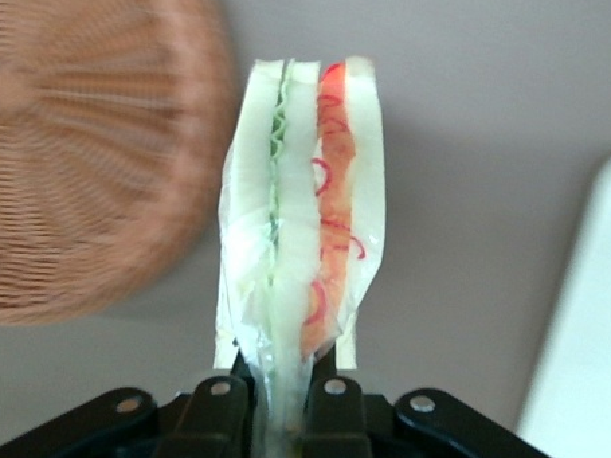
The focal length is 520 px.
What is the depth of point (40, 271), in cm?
34.3
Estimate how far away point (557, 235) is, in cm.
35.0
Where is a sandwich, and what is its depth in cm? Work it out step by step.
Location: (302, 212)
Edge pixels: (221, 272), (374, 277)
Apparent size = sqrt((374 - 221)^2 + (277 - 272)^2) = 153 px
Actual size: about 4.2 cm
Distance from the camera = focal length * actual size / apparent size = 520 * 4.2 / 153 = 14.3 cm
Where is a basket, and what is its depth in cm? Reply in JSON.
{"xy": [20, 79], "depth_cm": 32.8}
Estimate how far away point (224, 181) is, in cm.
16.8
